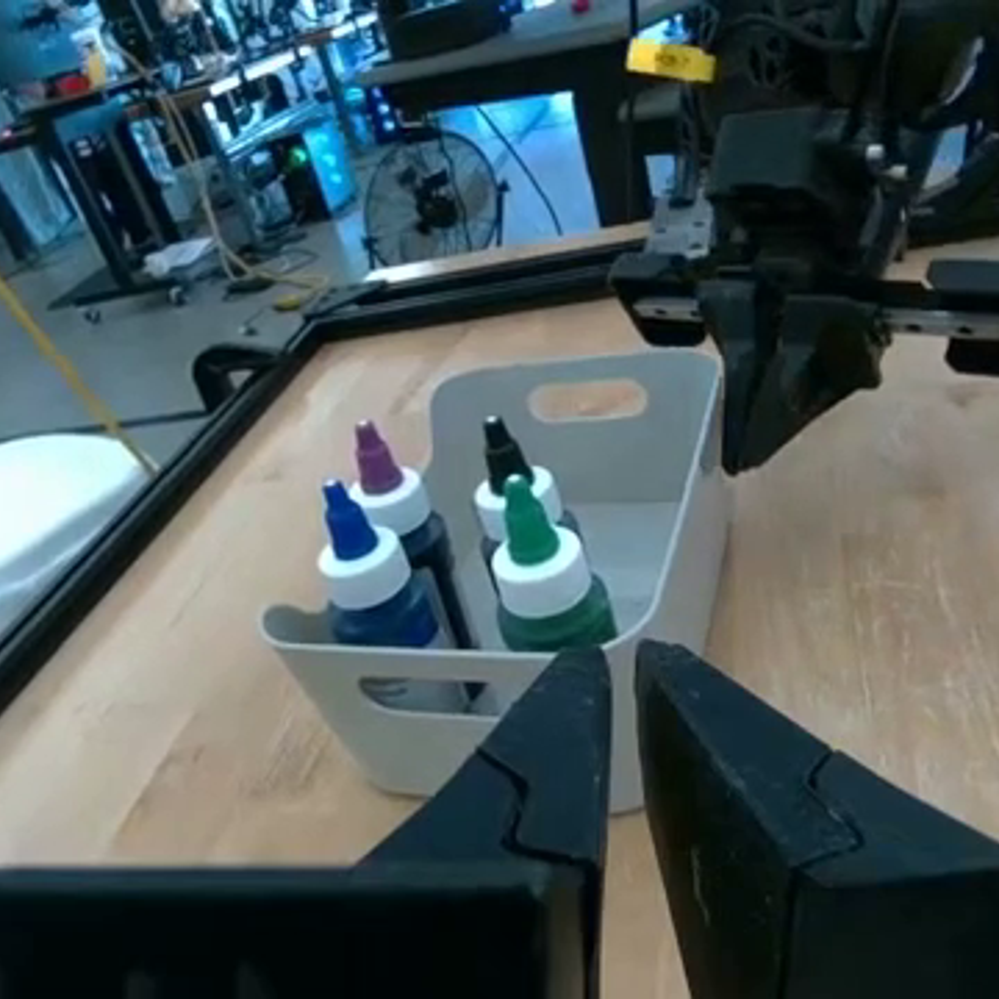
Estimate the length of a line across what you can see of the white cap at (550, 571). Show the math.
Actual size ~ 2.7 cm
Edge pixels: (497, 589), (584, 560)
Apparent size = sqrt((584 - 497)**2 + (589 - 560)**2) = 92 px
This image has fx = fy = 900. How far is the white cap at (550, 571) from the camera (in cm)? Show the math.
Distance from the camera = focal length * actual size / apparent size = 900 * 2.7 / 92 = 26.4 cm
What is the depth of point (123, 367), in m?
3.389
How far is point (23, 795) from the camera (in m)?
0.394
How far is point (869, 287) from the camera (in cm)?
37.1
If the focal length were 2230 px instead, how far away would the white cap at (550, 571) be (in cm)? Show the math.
Distance from the camera = focal length * actual size / apparent size = 2230 * 2.7 / 92 = 65.4 cm
